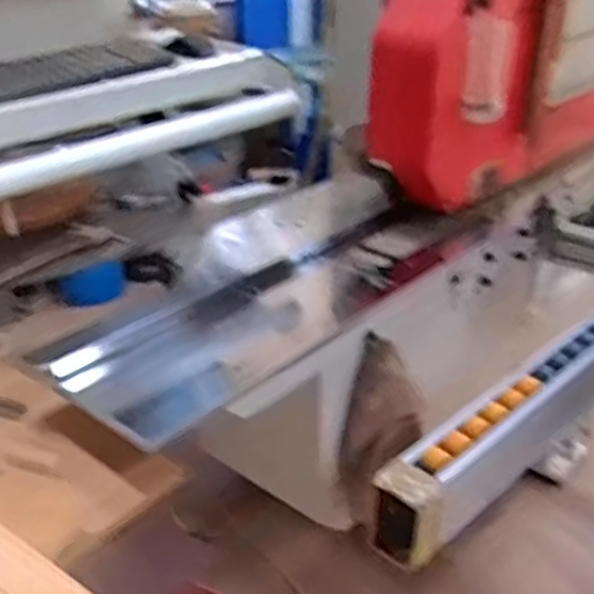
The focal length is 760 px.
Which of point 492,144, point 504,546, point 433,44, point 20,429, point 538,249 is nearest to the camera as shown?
point 20,429

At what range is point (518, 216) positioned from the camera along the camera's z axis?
1364 millimetres

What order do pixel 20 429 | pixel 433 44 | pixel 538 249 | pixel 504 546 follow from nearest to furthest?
pixel 20 429 → pixel 433 44 → pixel 538 249 → pixel 504 546

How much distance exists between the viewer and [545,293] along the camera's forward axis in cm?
167.8

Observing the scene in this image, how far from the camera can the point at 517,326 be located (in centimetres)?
148.4

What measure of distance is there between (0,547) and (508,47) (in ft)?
3.364

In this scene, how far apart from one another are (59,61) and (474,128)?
63.0 centimetres

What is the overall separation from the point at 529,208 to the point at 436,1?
0.462m

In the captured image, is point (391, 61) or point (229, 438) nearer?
point (391, 61)

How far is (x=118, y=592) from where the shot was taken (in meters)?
1.568

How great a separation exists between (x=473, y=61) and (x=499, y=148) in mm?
170

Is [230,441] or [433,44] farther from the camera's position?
[230,441]

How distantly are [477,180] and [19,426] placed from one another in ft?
2.592

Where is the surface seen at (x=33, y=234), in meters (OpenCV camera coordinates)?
(-0.422, -0.099, 1.215)

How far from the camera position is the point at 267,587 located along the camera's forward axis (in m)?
1.689

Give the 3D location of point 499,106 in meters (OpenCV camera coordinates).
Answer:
(0.295, -0.275, 1.133)

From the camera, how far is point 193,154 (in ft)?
9.104

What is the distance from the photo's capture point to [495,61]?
3.665 ft

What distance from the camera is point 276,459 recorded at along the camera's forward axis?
122.3 centimetres

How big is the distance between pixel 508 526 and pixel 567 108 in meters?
1.020

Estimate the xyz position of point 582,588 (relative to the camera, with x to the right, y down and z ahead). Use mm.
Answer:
(623, 635, 1645)

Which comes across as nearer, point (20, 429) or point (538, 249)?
point (20, 429)

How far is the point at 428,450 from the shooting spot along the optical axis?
79.4 cm
